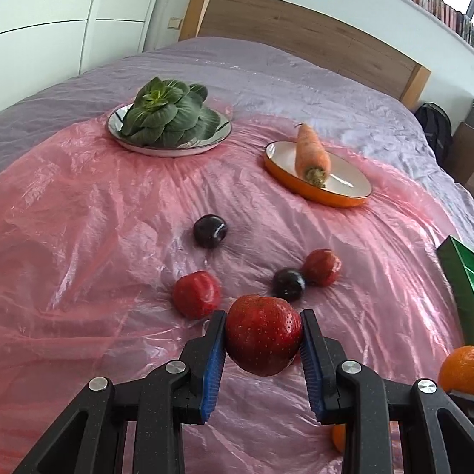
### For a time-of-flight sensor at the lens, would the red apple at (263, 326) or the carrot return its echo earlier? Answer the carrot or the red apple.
the red apple

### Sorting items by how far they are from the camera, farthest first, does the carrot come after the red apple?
no

